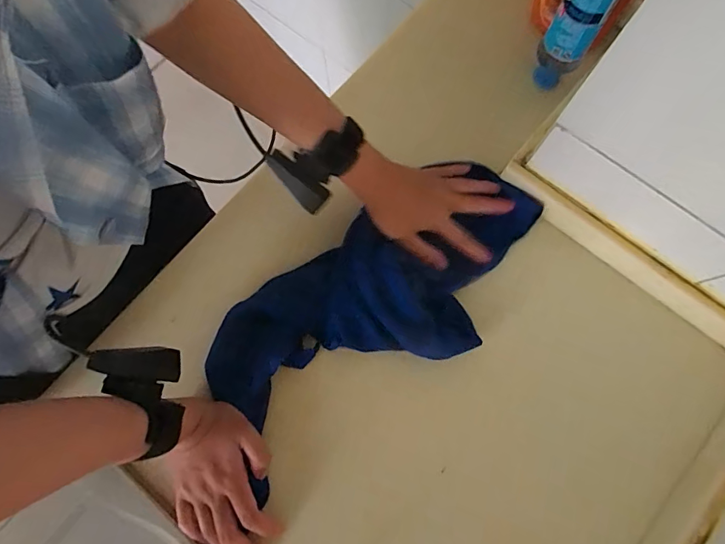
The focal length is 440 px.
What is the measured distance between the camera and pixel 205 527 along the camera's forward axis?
39.7 cm

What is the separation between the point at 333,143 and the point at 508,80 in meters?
0.402

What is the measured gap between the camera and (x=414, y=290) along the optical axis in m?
0.440

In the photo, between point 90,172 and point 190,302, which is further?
point 190,302

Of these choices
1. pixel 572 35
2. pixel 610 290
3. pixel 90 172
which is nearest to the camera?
pixel 90 172

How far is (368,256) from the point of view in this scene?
43.7cm

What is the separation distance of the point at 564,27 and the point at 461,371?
1.191 feet

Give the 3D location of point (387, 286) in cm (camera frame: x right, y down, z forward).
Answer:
(2.5, 1.4, 43.5)

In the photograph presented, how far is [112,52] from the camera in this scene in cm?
22.7

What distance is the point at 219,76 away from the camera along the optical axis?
349 mm

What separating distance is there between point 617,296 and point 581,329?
51mm

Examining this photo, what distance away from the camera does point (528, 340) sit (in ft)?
1.589

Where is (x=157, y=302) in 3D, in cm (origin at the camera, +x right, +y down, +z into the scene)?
(-21.7, 3.3, 46.4)

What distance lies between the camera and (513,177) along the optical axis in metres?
0.462

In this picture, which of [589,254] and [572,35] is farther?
[589,254]

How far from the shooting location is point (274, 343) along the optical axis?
0.430m

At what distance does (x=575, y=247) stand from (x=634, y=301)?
0.268 feet

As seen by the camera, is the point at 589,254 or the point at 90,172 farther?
the point at 589,254

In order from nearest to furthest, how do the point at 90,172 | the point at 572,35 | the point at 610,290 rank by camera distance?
1. the point at 90,172
2. the point at 572,35
3. the point at 610,290

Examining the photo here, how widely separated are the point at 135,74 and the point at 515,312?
0.418m

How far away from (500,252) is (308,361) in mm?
230

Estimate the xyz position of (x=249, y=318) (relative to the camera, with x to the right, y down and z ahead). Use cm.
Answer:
(-11.0, 4.5, 42.6)

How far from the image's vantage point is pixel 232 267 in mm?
483
